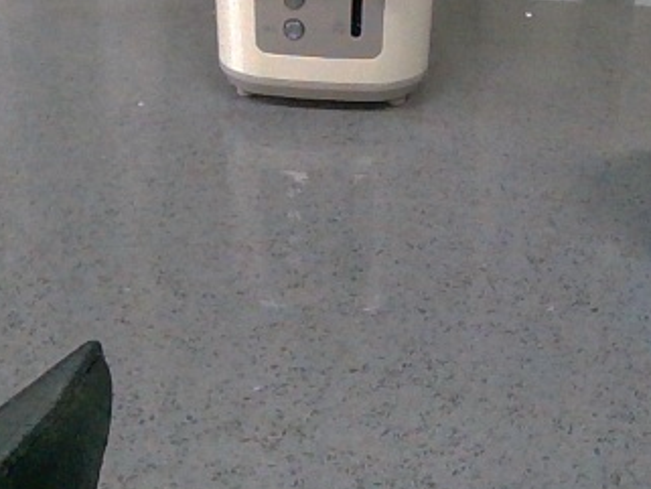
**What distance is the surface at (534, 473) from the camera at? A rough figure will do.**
about 12 inches

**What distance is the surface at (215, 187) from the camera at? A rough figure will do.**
about 19 inches

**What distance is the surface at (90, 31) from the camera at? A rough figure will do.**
about 27 inches

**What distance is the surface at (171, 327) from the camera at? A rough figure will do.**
about 15 inches

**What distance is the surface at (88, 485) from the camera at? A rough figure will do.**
about 4 inches

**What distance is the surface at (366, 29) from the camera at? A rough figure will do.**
about 21 inches

